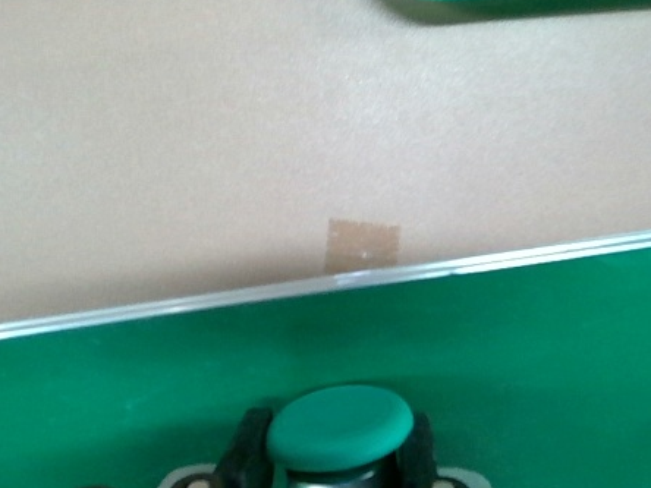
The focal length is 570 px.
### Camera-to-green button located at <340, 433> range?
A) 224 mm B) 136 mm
B) 136 mm

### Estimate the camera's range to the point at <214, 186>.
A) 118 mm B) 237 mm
B) 237 mm

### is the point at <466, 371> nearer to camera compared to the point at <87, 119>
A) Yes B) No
A) Yes

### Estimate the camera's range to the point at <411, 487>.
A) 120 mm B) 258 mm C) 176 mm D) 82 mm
A) 120 mm

